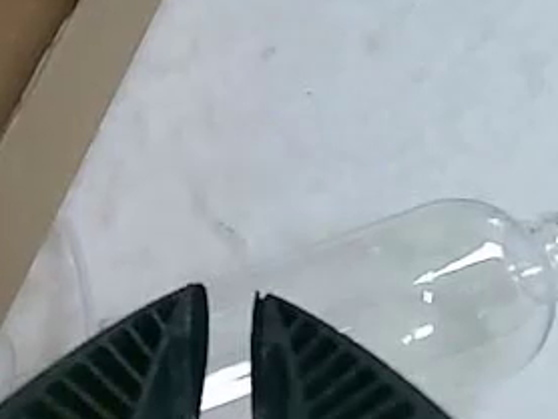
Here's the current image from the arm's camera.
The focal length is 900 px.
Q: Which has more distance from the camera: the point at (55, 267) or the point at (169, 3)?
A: The point at (169, 3)
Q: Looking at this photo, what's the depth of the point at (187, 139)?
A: ~254 mm
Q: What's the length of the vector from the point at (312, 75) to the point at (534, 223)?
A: ~79 mm
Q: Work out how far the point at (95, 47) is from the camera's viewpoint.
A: ~230 mm
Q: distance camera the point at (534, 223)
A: ~244 mm
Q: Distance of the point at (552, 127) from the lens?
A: ~267 mm
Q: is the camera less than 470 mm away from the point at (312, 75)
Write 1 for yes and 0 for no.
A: 1
